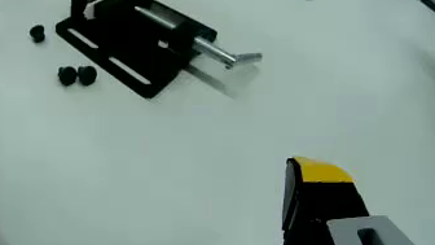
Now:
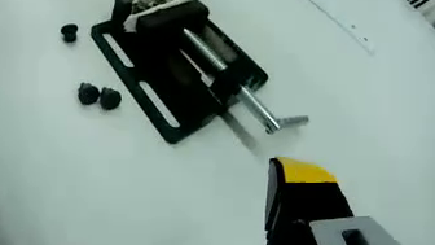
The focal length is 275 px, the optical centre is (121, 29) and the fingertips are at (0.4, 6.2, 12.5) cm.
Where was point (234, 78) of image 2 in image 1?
[187, 33]
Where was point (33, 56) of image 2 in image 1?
[8, 57]
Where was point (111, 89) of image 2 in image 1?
[86, 67]
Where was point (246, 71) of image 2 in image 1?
[195, 25]
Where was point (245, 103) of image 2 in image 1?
[202, 51]
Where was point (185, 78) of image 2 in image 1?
[148, 47]
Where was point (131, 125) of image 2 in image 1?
[109, 91]
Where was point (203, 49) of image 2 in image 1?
[154, 17]
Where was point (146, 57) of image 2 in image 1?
[108, 38]
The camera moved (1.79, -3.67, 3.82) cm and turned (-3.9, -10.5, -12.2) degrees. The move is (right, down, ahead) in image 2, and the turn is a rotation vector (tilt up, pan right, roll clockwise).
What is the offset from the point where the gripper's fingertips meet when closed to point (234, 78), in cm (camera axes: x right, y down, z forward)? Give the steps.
Same point in image 1: (187, 33)
Lens distortion: too large to triangulate
Depth by eye ≈ 21.1 cm
Right of the camera ≈ 9.4 cm
Down from the camera ≈ 4.0 cm
Offset = (right, down, depth) - fingertips = (9.4, 4.0, 21.1) - (0.4, 6.2, 12.5) = (9.0, -2.2, 8.6) cm
Between the fingers? no
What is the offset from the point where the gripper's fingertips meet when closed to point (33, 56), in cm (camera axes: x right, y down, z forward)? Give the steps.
Same point in image 1: (8, 57)
Lens distortion: small
Without the rotation = (8, 57) rotated by (3.9, 10.5, 12.2) degrees = (62, 19)
Disparity in y = 19 - 56 = -37 px
Pixels from centre = 19 - 29 = -10 px
Depth = (focal length · move down - pixels from centre · move ahead) / disparity = (275 · (-3.67) - (-10) · 3.82) / (-37) = (-1009.25 - (-38.2)) / (-37) = -971.05 / (-37) = 26.2 cm
Right of the camera ≈ -8.8 cm
Down from the camera ≈ 2.6 cm
Offset = (right, down, depth) - fingertips = (-8.8, 2.6, 26.2) - (0.4, 6.2, 12.5) = (-9.2, -3.6, 13.7) cm
Between the fingers? no
